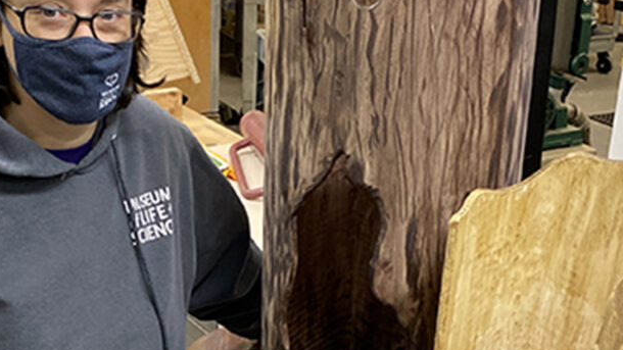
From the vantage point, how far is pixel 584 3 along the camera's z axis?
133 inches

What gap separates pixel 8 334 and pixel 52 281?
0.08 m

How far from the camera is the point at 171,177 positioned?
1.32 metres

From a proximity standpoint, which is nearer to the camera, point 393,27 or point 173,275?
point 393,27

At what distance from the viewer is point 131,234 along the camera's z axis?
1.24m

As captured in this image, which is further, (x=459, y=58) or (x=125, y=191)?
(x=125, y=191)

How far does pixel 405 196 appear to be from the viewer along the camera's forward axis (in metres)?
1.10

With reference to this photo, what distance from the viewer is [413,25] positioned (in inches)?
39.9

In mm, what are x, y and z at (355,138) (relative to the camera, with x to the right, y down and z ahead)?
(50, -42, 1085)

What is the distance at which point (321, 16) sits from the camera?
3.45 ft

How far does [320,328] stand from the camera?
4.36ft

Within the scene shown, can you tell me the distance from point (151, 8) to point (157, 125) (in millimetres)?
1255

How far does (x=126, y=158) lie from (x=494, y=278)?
1.72ft

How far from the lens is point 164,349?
50.3 inches

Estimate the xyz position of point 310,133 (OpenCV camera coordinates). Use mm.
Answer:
(-1, -49, 1113)

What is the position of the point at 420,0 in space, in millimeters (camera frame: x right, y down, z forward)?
(115, -184, 1005)

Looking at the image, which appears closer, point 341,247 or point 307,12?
point 307,12

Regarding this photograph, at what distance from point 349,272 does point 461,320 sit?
36 cm

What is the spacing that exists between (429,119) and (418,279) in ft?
0.67

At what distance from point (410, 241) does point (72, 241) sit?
0.42m

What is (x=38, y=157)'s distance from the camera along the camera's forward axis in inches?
45.1
